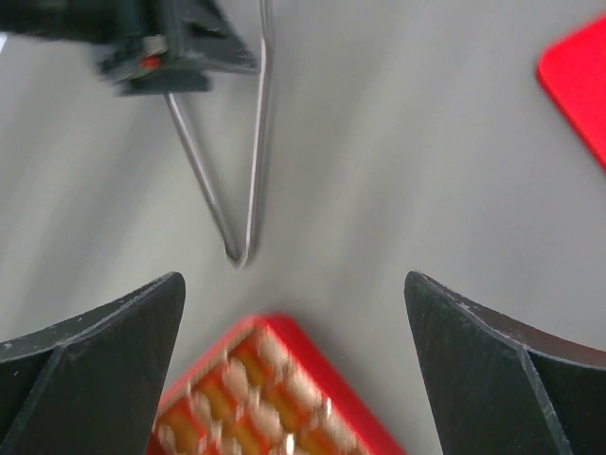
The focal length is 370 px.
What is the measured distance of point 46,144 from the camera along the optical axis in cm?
43.6

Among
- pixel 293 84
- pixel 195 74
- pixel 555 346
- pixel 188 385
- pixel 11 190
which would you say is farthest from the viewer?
pixel 11 190

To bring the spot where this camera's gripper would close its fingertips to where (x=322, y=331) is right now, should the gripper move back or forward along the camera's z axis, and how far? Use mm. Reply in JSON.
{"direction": "forward", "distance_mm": 179}

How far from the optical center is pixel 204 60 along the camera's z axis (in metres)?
0.25

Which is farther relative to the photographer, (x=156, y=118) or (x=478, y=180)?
(x=156, y=118)

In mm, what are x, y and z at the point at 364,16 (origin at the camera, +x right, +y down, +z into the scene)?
(60, -209, 359)

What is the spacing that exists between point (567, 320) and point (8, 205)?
1.922ft

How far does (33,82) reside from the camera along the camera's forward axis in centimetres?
45.6

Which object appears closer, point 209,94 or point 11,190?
point 209,94

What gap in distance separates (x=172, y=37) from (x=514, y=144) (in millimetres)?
276

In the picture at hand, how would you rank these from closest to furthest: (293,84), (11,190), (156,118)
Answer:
(293,84), (156,118), (11,190)

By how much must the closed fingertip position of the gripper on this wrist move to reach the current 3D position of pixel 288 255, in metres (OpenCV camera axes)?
(-0.010, 0.003, 0.196)

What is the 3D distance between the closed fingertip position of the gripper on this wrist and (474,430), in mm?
80

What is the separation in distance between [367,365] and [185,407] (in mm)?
168

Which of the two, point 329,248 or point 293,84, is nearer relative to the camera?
point 329,248

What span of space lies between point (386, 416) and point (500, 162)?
0.23 metres

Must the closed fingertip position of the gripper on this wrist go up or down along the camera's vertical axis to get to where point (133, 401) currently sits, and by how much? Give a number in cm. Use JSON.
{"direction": "down", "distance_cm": 2.8}

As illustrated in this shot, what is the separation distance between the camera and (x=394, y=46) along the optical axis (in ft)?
1.14

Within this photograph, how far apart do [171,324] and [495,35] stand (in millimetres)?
357

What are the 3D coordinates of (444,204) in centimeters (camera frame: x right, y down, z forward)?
(12.1, -2.3, 31.7)

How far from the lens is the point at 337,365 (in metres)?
0.32

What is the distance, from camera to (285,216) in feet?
1.15

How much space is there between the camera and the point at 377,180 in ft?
1.10

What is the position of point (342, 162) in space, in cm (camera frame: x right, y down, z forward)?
(3.6, -6.3, 34.4)

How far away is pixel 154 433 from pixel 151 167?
262 mm

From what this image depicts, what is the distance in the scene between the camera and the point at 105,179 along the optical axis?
407mm

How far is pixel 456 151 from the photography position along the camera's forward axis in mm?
320
